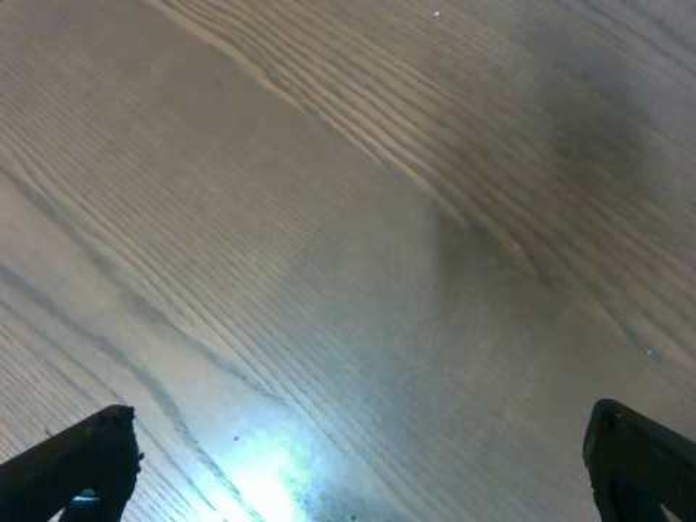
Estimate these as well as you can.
estimated 3D distance, the point at (9, 492) to the point at (222, 189)	12.7 inches
the point at (222, 189) depth	14.6 inches
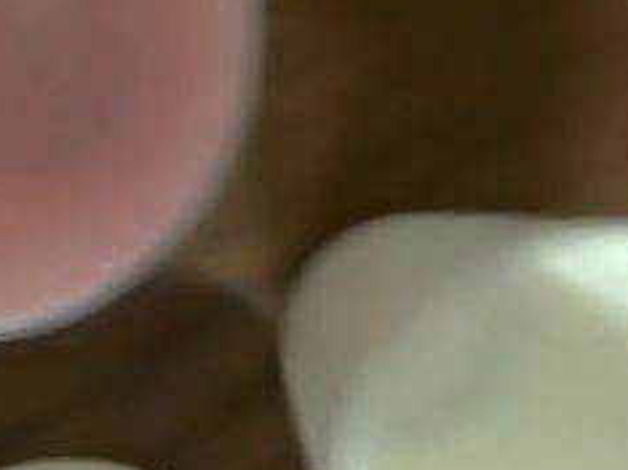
estimated 3D distance, the point at (474, 145) to the point at (108, 335)	3.6 inches
the point at (263, 391) depth	8.0 inches
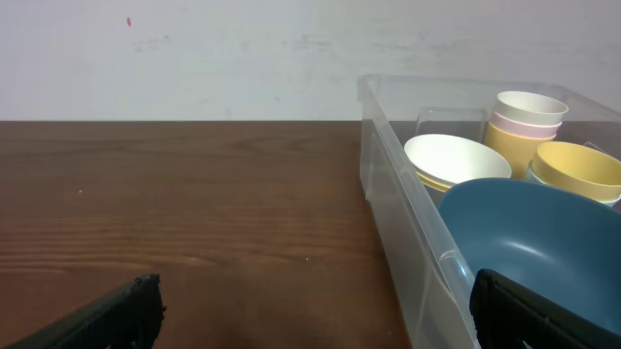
estimated 3D distance, the point at (118, 169) to the point at (278, 315)	12.7 inches
the point at (108, 305) depth	2.8 inches
